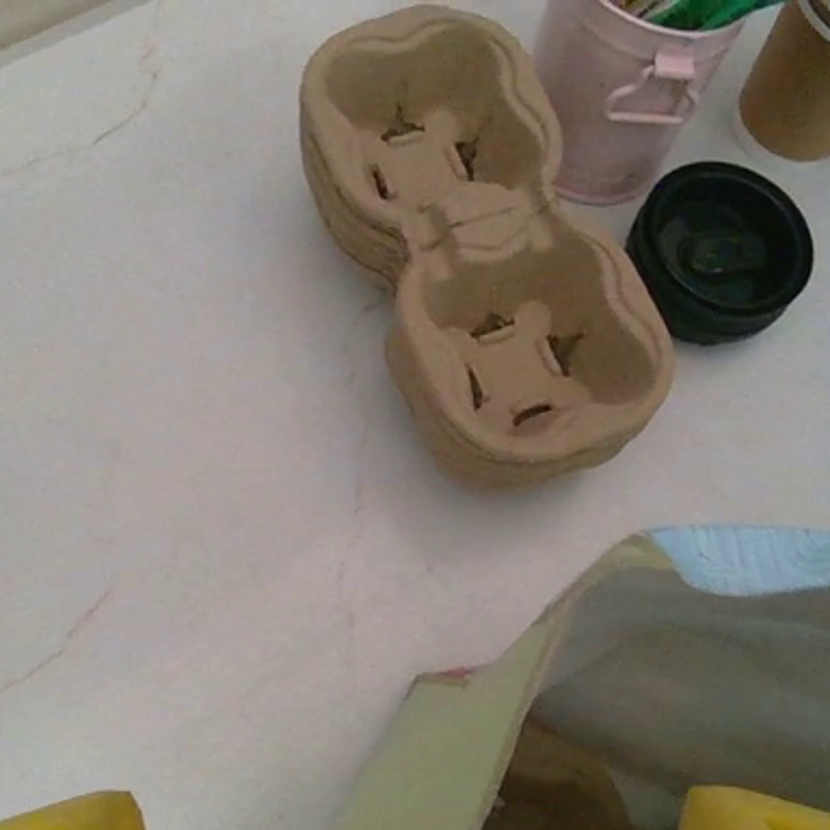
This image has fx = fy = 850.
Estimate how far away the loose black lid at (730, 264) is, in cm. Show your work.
Real size ≈ 9.3 cm
Edge pixels: (678, 167), (765, 327)
Apparent size = √((765 − 678)² + (327 − 167)²) = 182 px
Depth = focal length × real size ÷ apparent size = 850 × 9.3 ÷ 182 = 43.4 cm
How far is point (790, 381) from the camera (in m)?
0.451
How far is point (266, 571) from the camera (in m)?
0.388
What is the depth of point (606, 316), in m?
0.364
